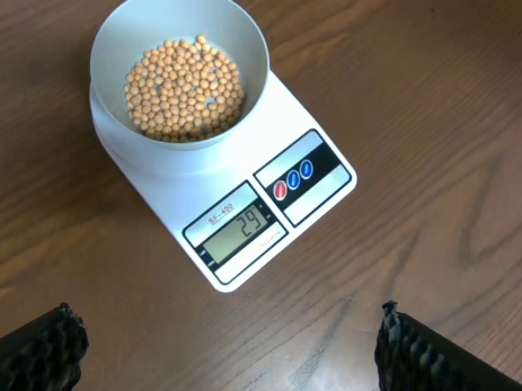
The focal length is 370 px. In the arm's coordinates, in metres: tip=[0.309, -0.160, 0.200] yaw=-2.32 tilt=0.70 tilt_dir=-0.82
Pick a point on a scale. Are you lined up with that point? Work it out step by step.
Scale: pixel (237, 189)
Going straight down, the gripper lands at: (216, 305)
Offset right in the image ≈ 0.014 m
Offset up in the image ≈ 0.091 m
Image right, in the arm's axes = (cos(yaw), sin(yaw)) = (cos(-2.32), sin(-2.32)) = (-0.681, -0.732)
Image up, in the arm's axes = (-sin(yaw), cos(yaw)) = (0.732, -0.681)
Move = offset right × image right + offset up × image up = 0.014 × (-0.681, -0.732) + 0.091 × (0.732, -0.681) = (0.057, -0.072) m
Target = tip + move = (0.309, -0.160) + (0.057, -0.072) = (0.366, -0.232) m
Length of the move = √(0.057² + (-0.072)²) = 0.092 m
Lined up (within 0.02 m)? 0.092 ≥ 0.02, so no
